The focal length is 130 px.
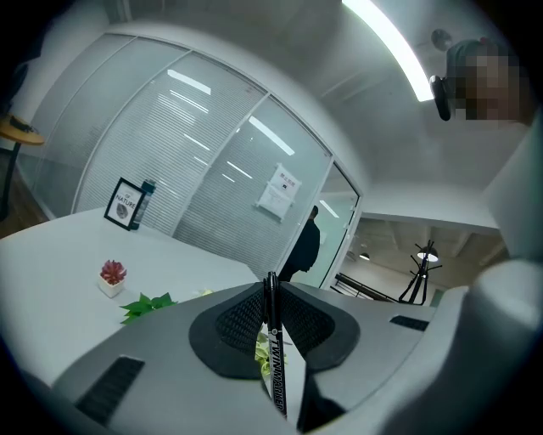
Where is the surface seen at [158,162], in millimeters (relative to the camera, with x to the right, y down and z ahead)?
(-912, -449, 782)

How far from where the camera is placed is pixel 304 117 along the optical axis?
1335mm

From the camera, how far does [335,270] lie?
1.786m

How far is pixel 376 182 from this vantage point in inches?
76.91

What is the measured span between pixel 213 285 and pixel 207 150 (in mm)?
1016

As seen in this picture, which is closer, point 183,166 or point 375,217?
point 183,166

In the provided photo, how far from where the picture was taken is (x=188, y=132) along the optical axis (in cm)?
85.3

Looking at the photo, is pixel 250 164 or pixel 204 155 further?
pixel 250 164

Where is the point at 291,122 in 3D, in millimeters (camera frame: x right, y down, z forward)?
(225, -1093, 1255)

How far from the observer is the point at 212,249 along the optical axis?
1057 mm

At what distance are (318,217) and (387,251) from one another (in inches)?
167.50

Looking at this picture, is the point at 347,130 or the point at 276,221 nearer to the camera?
the point at 276,221

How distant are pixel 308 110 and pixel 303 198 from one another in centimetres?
120.3

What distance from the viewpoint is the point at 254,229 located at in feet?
3.968

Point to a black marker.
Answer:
(272,357)

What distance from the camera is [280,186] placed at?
1270mm

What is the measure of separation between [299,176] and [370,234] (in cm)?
442.8

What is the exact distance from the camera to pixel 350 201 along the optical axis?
76.10 inches
